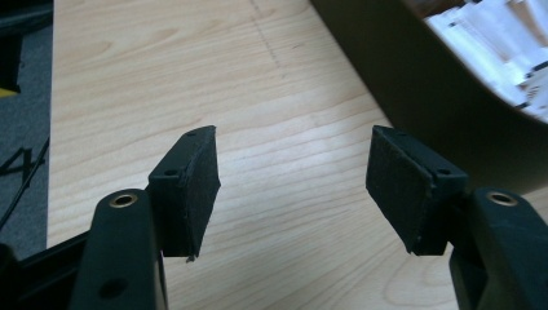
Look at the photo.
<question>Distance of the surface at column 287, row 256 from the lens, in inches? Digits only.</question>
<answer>5.4</answer>
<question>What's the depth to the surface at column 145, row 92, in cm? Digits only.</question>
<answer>18.8</answer>
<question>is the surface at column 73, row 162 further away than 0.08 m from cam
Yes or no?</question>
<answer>Yes.</answer>
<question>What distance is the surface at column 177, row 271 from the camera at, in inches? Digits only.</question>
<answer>5.2</answer>
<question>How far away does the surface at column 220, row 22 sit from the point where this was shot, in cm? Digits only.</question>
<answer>22.7</answer>
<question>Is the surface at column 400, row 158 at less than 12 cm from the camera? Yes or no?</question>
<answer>Yes.</answer>
